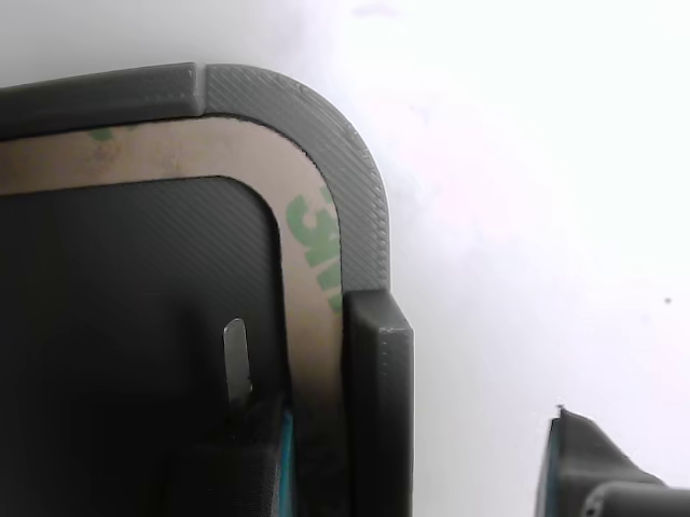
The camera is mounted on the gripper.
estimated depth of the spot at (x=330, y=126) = 133 millimetres.
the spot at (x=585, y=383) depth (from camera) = 214 millimetres.
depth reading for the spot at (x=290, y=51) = 177 millimetres.
